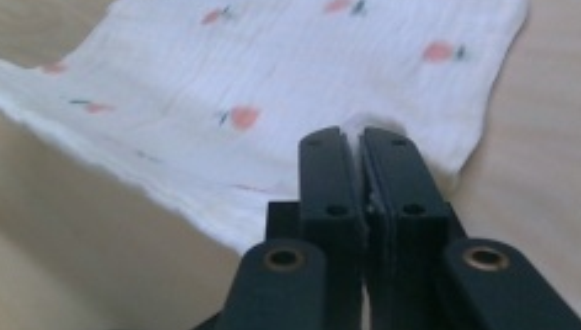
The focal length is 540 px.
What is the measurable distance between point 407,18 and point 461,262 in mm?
247

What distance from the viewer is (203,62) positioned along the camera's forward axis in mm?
316

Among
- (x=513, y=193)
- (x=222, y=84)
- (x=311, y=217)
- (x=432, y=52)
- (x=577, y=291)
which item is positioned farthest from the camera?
(x=222, y=84)

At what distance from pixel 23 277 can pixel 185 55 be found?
0.151 m

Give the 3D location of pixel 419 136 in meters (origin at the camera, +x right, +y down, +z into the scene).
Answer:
(0.059, -0.013, 0.242)

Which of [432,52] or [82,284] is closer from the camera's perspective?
[82,284]

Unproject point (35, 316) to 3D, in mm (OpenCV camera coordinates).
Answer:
(-111, 66, 239)

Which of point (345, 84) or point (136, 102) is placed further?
point (136, 102)

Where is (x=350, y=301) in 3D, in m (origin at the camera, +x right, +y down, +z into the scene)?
(0.009, 0.020, 0.080)

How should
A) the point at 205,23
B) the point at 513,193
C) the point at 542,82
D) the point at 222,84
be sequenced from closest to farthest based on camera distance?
1. the point at 513,193
2. the point at 542,82
3. the point at 222,84
4. the point at 205,23

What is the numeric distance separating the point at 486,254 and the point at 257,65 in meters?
0.245

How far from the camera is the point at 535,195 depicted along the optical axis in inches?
8.24

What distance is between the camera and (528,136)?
22.7 centimetres

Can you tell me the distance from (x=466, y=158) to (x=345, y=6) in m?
0.134

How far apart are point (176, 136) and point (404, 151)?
203 mm

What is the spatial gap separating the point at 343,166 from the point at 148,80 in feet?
0.822

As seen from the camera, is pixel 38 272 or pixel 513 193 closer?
pixel 513 193

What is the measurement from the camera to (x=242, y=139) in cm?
27.0

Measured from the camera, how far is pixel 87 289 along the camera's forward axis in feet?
0.787

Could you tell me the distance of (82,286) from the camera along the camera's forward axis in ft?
0.793

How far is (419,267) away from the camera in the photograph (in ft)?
0.254

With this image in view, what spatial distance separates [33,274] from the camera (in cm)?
25.3

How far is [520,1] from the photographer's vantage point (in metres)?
0.279
